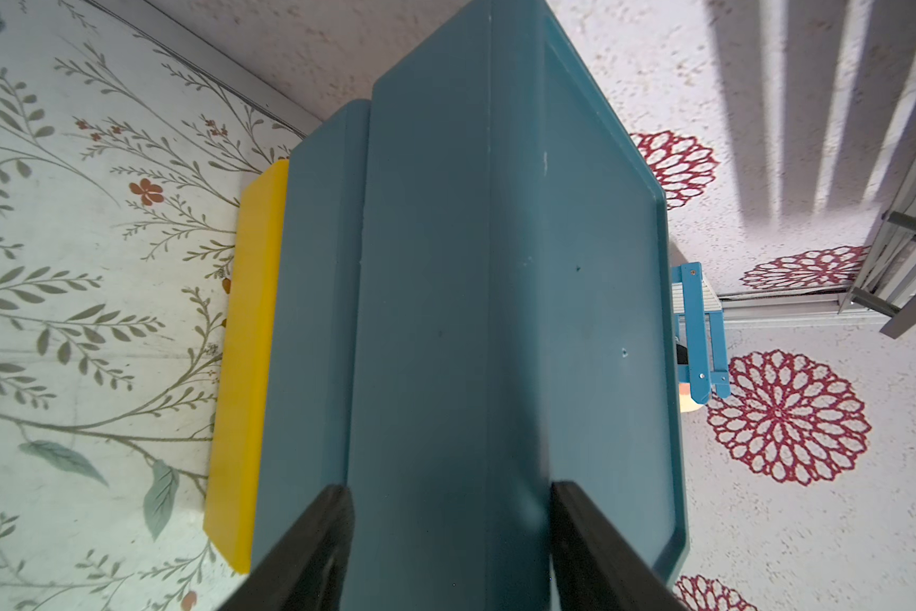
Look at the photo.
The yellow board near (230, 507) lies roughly 14.9 cm from the fingertips.
